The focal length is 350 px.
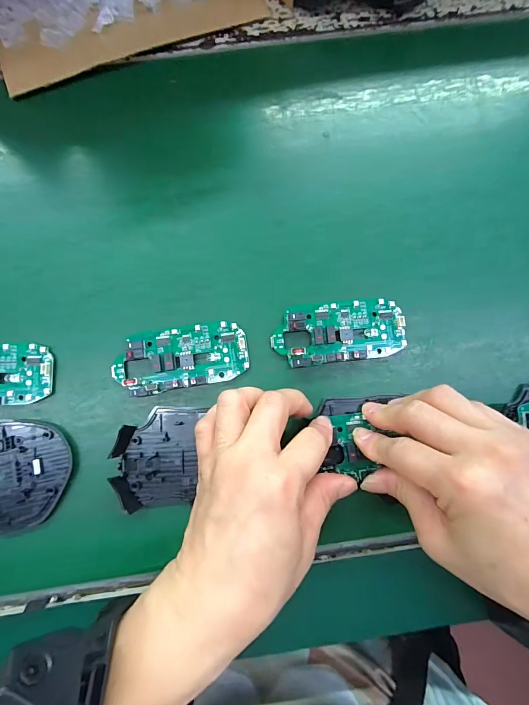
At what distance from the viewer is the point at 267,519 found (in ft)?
0.55

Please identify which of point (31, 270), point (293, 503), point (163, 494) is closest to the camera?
point (293, 503)

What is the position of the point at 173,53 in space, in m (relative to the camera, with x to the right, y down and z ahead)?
(-0.075, -0.246, 0.286)

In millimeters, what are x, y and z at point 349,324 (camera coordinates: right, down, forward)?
(64, -21, 260)

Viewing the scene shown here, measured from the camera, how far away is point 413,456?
19.0 cm

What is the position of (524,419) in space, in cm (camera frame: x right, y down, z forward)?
(18.2, 4.7, 24.3)

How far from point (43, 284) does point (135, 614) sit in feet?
0.77

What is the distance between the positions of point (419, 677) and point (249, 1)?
22.80 inches

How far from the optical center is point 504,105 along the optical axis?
280 millimetres

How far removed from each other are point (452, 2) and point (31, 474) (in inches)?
19.64

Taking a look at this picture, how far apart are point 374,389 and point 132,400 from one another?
0.586 ft

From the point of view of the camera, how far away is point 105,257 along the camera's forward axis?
0.27m

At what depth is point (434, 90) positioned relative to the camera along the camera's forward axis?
0.932ft

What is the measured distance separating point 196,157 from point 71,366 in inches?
7.58

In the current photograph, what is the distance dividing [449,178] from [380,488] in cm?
24.0

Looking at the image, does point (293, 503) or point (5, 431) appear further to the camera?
point (5, 431)

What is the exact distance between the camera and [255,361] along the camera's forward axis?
26.1 cm

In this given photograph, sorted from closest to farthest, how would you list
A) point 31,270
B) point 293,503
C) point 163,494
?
point 293,503 → point 163,494 → point 31,270

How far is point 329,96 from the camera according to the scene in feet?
0.93

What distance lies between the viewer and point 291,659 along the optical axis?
298mm

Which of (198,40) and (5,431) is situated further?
(198,40)

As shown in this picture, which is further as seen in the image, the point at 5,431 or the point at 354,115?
the point at 354,115

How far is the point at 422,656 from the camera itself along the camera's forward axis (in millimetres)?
300
